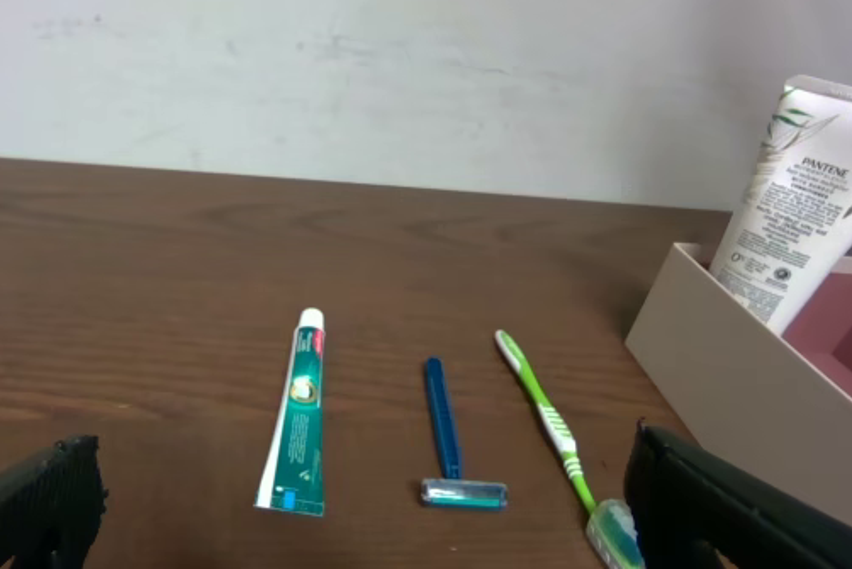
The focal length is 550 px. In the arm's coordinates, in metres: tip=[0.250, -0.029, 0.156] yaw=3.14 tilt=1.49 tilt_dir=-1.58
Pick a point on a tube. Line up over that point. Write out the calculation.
Tube: at (818, 192)
Going straight down, the gripper lands: below the image
Offset right in the image ≈ 0.258 m
Offset up in the image ≈ 0.212 m
Image right, in the arm's axes = (cos(yaw), sin(yaw)) = (cos(3.14), sin(3.14)) = (-1.000, 0.002)
Image up, in the arm's axes = (-sin(yaw), cos(yaw)) = (-0.002, -1.000)
Move = offset right × image right + offset up × image up = 0.258 × (-1.000, 0.002) + 0.212 × (-0.002, -1.000) = (-0.258, -0.211) m
New position = tip + move = (0.250, -0.029) + (-0.258, -0.211) = (-0.008, -0.240) m
Length of the move = √((-0.258)² + (-0.211)²) = 0.333 m
Lined up before moving (within 0.02 m)? 0.333 ≥ 0.02, so no
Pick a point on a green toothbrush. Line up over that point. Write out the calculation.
Green toothbrush: at (611, 529)
Going straight down, the gripper lands: below the image
Offset right in the image ≈ 0.150 m
Offset up in the image ≈ 0.097 m
Image right, in the arm's axes = (cos(yaw), sin(yaw)) = (cos(3.14), sin(3.14)) = (-1.000, 0.002)
Image up, in the arm's axes = (-sin(yaw), cos(yaw)) = (-0.002, -1.000)
Move = offset right × image right + offset up × image up = 0.150 × (-1.000, 0.002) + 0.097 × (-0.002, -1.000) = (-0.150, -0.097) m
New position = tip + move = (0.250, -0.029) + (-0.150, -0.097) = (0.100, -0.126) m
Length of the move = √((-0.150)² + (-0.097)²) = 0.179 m
Lined up before moving (within 0.02 m)? 0.179 ≥ 0.02, so no
